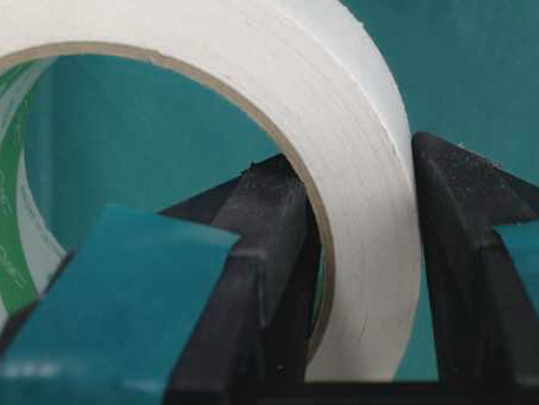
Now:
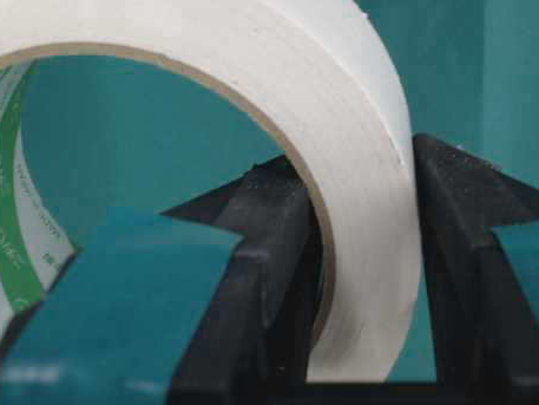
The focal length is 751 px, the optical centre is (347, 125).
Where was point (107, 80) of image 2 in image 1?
[202, 145]
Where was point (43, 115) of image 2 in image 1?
[140, 173]
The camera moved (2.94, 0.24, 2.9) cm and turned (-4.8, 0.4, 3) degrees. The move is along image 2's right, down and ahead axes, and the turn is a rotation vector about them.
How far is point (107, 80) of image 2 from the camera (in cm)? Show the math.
Same point in image 1: (202, 145)
Lens distortion: small
With the camera's turn undone = (202, 145) rotated by (4.8, -0.4, -3) degrees = (196, 90)
Disparity in x = 196 - 107 = 89 px
Pixels from centre = 196 - 347 = -151 px
Depth = (focal length * move right - pixels from centre * move ahead) / disparity = (751 * 2.94 - (-151) * 2.9) / 89 = (2207.94 - (-437.9)) / 89 = 2645.84 / 89 = 29.7 cm
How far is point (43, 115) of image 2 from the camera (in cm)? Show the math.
Same point in image 1: (140, 173)
Lens distortion: small
With the camera's turn undone = (140, 173) rotated by (4.8, -0.4, -3) degrees = (136, 121)
Disparity in x = 136 - 43 = 93 px
Pixels from centre = 136 - 347 = -211 px
Depth = (focal length * move right - pixels from centre * move ahead) / disparity = (751 * 2.94 - (-211) * 2.9) / 93 = (2207.94 - (-611.9)) / 93 = 2819.84 / 93 = 30.3 cm
